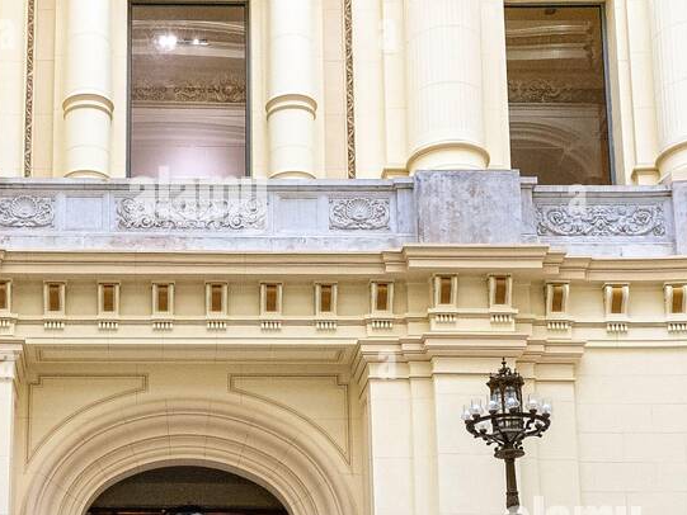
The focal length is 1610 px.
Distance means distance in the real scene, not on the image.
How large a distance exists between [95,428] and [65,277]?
196cm

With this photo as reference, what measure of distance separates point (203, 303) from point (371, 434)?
2.36 m

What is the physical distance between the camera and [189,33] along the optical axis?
21096mm

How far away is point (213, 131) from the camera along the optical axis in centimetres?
2078

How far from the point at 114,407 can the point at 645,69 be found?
310 inches

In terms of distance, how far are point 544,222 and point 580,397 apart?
205 cm

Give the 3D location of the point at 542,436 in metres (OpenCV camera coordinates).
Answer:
(2.21, 2.00, 18.19)

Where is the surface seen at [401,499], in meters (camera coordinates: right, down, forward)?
(0.63, 2.64, 17.70)

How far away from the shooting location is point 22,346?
1767cm

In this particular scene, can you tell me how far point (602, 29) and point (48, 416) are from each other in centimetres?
889

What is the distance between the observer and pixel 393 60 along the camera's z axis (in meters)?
20.1

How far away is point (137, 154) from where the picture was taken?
2058 cm

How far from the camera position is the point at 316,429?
18.8 meters

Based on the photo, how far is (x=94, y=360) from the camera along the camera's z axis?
18331mm

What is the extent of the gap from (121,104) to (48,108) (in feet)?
3.03

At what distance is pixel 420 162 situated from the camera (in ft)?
62.9

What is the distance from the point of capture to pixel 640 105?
66.8ft

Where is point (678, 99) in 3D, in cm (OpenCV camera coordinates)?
(398, -189, 1965)
